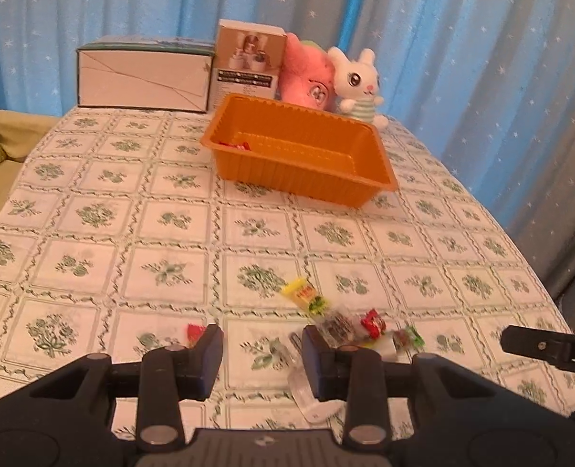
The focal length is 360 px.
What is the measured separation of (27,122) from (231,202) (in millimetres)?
947

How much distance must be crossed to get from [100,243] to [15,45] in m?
1.145

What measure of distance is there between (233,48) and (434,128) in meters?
0.689

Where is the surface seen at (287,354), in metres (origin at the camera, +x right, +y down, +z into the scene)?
(0.000, 0.109, 0.311)

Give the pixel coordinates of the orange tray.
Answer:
(307, 174)

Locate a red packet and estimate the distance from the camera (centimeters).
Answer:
(372, 324), 33.3 centimeters

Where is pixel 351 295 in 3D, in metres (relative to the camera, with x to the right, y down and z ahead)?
(0.072, 0.068, 0.385)

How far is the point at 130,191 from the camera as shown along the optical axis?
44.0 cm

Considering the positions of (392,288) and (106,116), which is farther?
(106,116)

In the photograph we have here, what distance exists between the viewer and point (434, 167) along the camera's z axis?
71.2cm

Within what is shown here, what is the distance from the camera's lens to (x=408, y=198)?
1.925 ft

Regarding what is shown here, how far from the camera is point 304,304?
0.353 metres

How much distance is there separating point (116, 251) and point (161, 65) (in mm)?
425

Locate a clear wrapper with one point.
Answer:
(311, 398)

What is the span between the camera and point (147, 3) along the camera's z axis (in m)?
0.804

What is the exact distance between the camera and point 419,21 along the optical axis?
2.571ft

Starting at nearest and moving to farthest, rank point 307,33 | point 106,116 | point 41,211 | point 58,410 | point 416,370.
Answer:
point 58,410, point 416,370, point 41,211, point 106,116, point 307,33

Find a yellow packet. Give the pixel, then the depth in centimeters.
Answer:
[305, 296], 35.5 centimeters

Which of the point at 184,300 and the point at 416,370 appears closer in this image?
the point at 416,370

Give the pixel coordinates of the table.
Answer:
(92, 212)

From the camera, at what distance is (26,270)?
0.979 feet

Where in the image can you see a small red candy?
[193, 332]

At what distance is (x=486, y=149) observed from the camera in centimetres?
97.5
